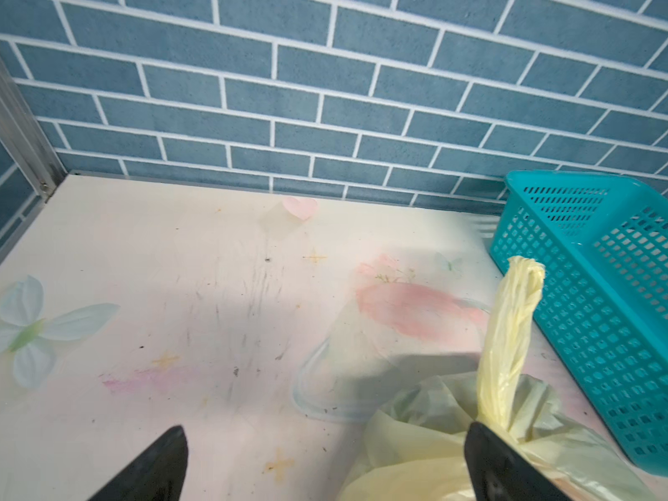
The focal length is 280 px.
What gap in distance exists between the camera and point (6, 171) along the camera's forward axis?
349 mm

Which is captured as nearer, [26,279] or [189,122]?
[26,279]

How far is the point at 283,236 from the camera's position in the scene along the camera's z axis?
0.38m

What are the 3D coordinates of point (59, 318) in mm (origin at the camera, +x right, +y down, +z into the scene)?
(-260, 60, 253)

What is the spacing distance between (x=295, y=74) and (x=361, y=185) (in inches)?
7.19

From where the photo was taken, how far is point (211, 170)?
0.42 metres

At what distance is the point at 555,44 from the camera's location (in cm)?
35.9

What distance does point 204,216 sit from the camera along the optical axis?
1.220 feet

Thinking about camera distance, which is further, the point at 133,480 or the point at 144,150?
the point at 144,150

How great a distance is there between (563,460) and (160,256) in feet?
1.32

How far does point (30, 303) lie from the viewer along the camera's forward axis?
0.839 ft

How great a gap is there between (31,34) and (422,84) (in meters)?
0.42

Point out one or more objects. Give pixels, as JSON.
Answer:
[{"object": "empty teal perforated basket", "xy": [627, 303]}]

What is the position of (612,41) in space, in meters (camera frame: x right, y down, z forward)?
(0.329, -0.230, 0.365)

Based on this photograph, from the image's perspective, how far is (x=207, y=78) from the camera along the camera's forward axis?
1.111 feet

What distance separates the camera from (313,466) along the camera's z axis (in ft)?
0.73

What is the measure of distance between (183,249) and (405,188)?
352 mm

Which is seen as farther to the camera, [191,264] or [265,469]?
[191,264]
